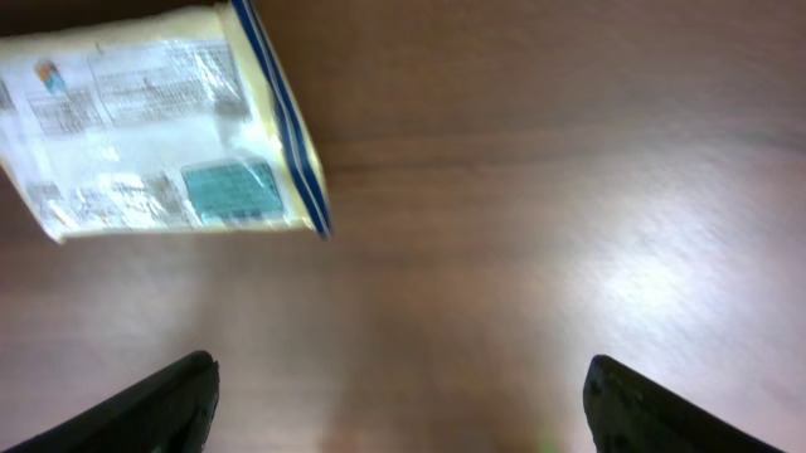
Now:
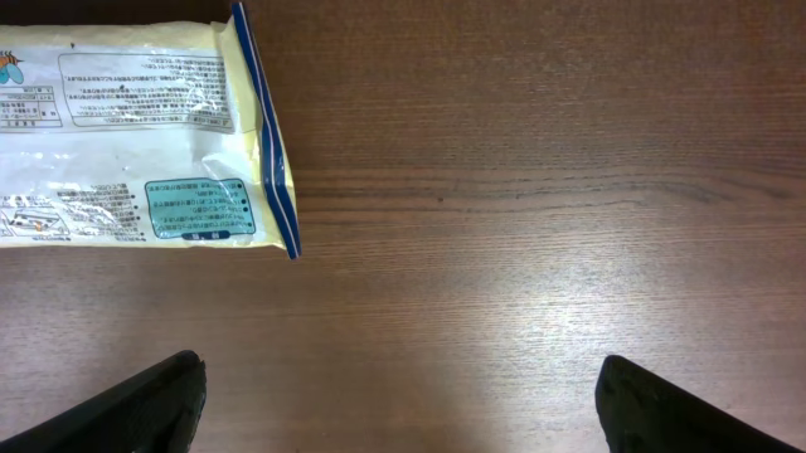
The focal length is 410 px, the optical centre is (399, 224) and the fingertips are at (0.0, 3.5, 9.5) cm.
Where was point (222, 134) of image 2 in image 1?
[241, 118]
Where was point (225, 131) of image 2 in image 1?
[243, 116]
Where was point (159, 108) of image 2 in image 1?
[183, 100]
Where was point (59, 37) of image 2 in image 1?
[85, 38]
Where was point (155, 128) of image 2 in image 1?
[182, 120]
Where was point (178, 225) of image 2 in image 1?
[214, 206]
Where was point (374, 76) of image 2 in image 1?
[390, 38]
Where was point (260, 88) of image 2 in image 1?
[269, 71]
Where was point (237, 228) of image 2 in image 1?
[268, 209]
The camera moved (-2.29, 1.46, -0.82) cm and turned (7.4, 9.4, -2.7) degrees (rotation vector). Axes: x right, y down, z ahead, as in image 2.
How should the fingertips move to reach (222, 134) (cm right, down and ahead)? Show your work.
In image 1: (241, 118)
Lens distortion: small
Corrected for the turn = (241, 118) rotated by (-7.4, -9.4, 2.7) degrees = (168, 158)
Disparity in x = 168 - 222 = -54 px
Pixels from centre = 168 - 399 = -231 px
Depth = (focal length · move right - pixels from centre · move ahead) / disparity = (410 · (-2.29) - (-231) · (-0.82)) / (-54) = (-938.9 - 189.42) / (-54) = -1128.32 / (-54) = 20.9 cm
Right of the camera = (x - centre x) · depth / focal length = (222 - 399) · 20.9 / 410 = -9.0 cm
Down from the camera = (y - centre y) · depth / focal length = (134 - 224) · 20.9 / 410 = -4.6 cm
Offset = (right, down, depth) - fingertips = (-9.0, -4.6, 20.9) - (0.0, 3.5, 9.5) = (-9.0, -8.1, 11.4) cm
Between the fingers? no
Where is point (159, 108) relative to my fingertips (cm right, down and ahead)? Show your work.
In image 1: (183, 100)
Lens distortion: small
Corrected for the turn = (183, 100) rotated by (-7.4, -9.4, 2.7) degrees = (103, 134)
Disparity in x = 103 - 159 = -56 px
Pixels from centre = 103 - 399 = -296 px
Depth = (focal length · move right - pixels from centre · move ahead) / disparity = (410 · (-2.29) - (-296) · (-0.82)) / (-56) = (-938.9 - 242.72) / (-56) = -1181.62 / (-56) = 21.1 cm
Right of the camera ≈ -12.5 cm
Down from the camera ≈ -6.0 cm
Offset = (right, down, depth) - fingertips = (-12.5, -6.0, 21.1) - (0.0, 3.5, 9.5) = (-12.5, -9.5, 11.6) cm
Between the fingers? no
